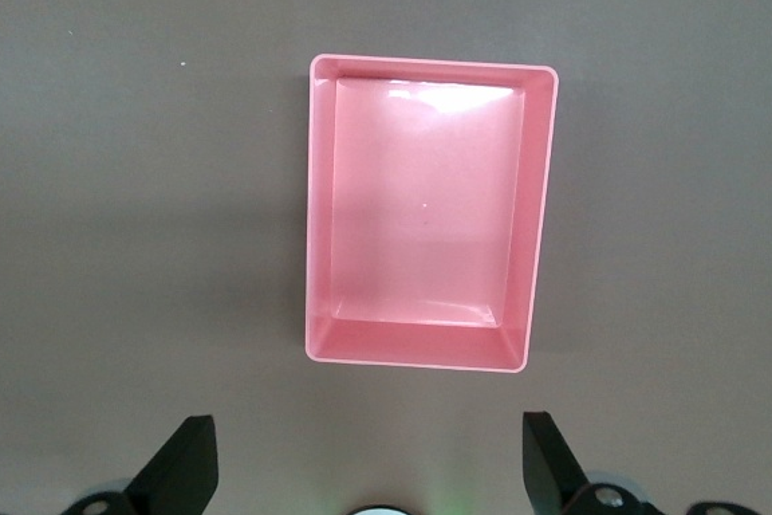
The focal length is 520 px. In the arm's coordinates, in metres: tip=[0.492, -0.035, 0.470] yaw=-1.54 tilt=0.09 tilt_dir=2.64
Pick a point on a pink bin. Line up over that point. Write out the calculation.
Pink bin: pixel (434, 65)
Spot straight below the gripper: (409, 205)
Gap right in the image ≈ 0.029 m
Gap up in the image ≈ 0.151 m
Image right, in the arm's axes = (cos(yaw), sin(yaw)) = (cos(-1.54), sin(-1.54)) = (0.031, -1.000)
Image up, in the arm's axes = (-sin(yaw), cos(yaw)) = (1.000, 0.031)
Move = gap right · image right + gap up · image up = 0.029 · (0.031, -1.000) + 0.151 · (1.000, 0.031) = (0.152, -0.024) m
New position = tip + move = (0.492, -0.035) + (0.152, -0.024) = (0.644, -0.059) m
Distance to move = √(0.152² + (-0.024)²) = 0.154 m
Lined up to begin with (within 0.02 m)? 0.154 ≥ 0.02, so no
